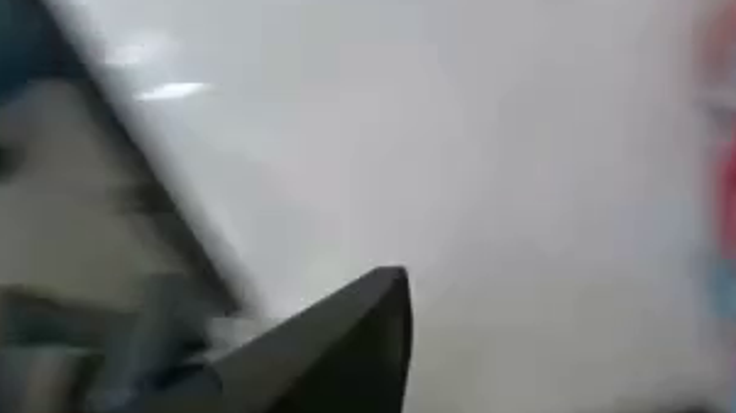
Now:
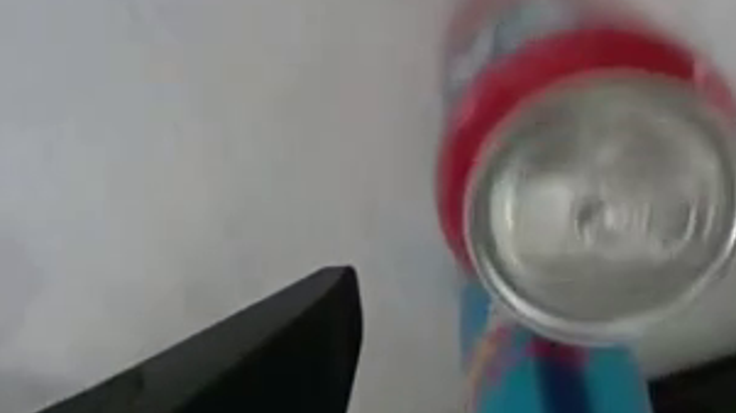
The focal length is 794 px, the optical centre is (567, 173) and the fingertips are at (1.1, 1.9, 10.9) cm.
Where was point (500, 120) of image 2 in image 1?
out of view
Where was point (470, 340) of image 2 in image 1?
[718, 320]
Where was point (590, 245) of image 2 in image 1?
out of view
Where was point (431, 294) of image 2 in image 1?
[678, 276]
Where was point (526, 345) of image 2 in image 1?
out of view
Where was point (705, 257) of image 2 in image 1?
out of view
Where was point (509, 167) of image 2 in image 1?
out of view
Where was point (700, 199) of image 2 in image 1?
out of view
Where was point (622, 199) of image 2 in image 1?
out of view
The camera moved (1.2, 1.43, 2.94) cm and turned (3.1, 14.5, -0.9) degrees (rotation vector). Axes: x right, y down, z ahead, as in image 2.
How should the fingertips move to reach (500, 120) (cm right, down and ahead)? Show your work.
Same point in image 1: out of view, so can't triangulate
Depth: about 14.3 cm
Right of the camera = (x - centre x) * depth / focal length = (500 - 567) * 14.3 / 794 = -1.2 cm
Down from the camera = (y - centre y) * depth / focal length = (120 - 173) * 14.3 / 794 = -1.0 cm
From the fingertips = (right, down, depth) - fingertips = (-1.2, -1.0, 14.3) - (1.1, 1.9, 10.9) = (-2.3, -2.9, 3.4) cm
Is that point where the fingertips would close? no
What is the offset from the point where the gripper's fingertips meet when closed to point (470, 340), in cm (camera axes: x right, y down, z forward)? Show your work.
Same point in image 1: (718, 320)
Lens distortion: small
With the camera's turn undone = (718, 320) rotated by (-3.1, -14.5, 0.9) degrees = (513, 363)
Shift in x = 513 - 470 = 43 px
Pixels from centre = 513 - 567 = -54 px
Depth = (focal length * move right - pixels from centre * move ahead) / shift = (794 * 1.2 - (-54) * 2.94) / 43 = (952.8 - (-158.76)) / 43 = 1111.56 / 43 = 25.9 cm
Right of the camera = (x - centre x) * depth / focal length = (470 - 567) * 25.9 / 794 = -3.2 cm
Down from the camera = (y - centre y) * depth / focal length = (340 - 173) * 25.9 / 794 = 5.4 cm
From the fingertips = (right, down, depth) - fingertips = (-3.2, 5.4, 25.9) - (1.1, 1.9, 10.9) = (-4.3, 3.5, 15.0) cm
Is that point where the fingertips would close? no
